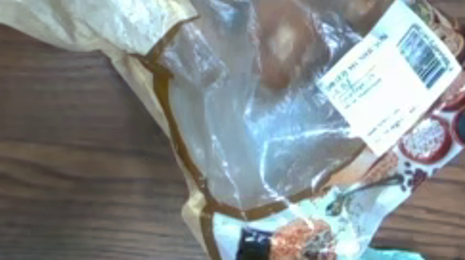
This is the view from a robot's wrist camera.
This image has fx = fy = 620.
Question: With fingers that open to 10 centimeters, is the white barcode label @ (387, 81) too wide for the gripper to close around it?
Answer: no

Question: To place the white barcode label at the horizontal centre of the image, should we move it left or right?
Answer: left

